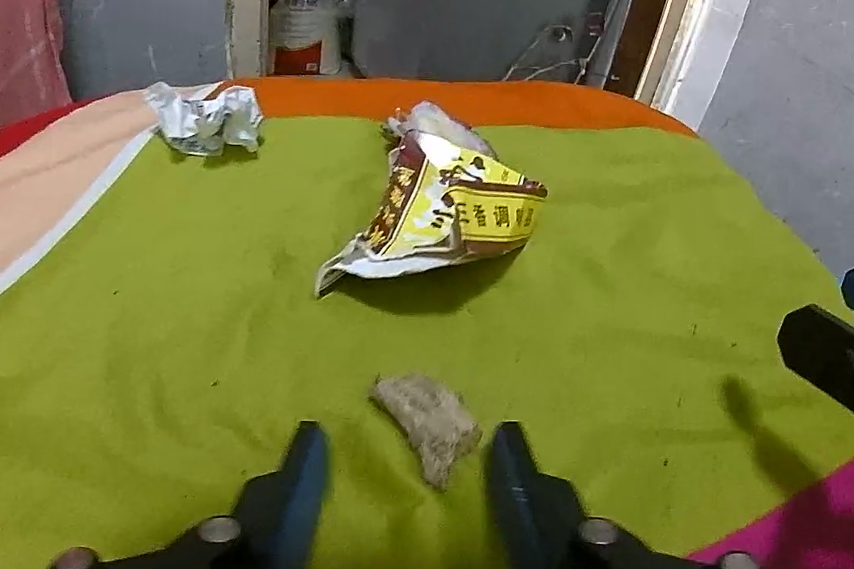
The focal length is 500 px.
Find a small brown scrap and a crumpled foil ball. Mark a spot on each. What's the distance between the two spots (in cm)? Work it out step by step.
Small brown scrap: at (426, 422), depth ≈ 12.3 cm
Crumpled foil ball: at (208, 115), depth ≈ 18.0 cm
Difference across the image ≈ 13.7 cm
Depth difference = 18.0 - 12.3 = 5.7 cm
Total distance = sqrt(difference across the image^2 + depth difference^2) = sqrt(13.7^2 + 5.7^2) = 14.8 cm
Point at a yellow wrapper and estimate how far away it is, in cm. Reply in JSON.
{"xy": [443, 217], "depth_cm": 15.3}
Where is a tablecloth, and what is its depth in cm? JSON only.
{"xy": [78, 330], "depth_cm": 12.8}
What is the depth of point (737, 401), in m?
0.131
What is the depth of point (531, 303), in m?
0.161
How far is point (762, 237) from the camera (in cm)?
19.1
